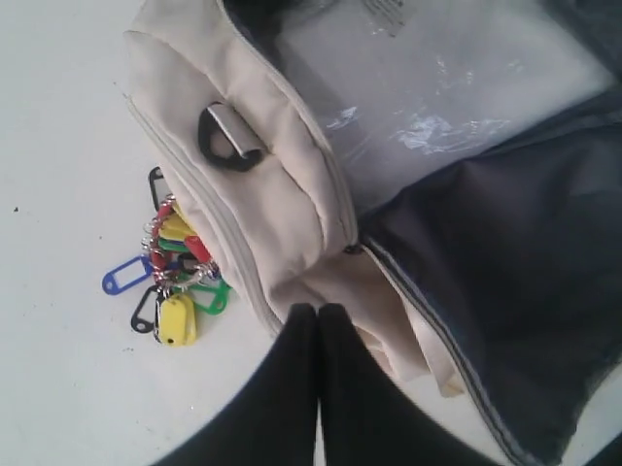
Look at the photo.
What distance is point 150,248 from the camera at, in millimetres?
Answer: 416
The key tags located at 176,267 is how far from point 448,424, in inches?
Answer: 10.2
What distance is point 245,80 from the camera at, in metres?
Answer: 0.286
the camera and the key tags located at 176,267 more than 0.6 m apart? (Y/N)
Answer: N
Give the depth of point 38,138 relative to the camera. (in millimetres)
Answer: 456
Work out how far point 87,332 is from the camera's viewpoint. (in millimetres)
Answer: 418
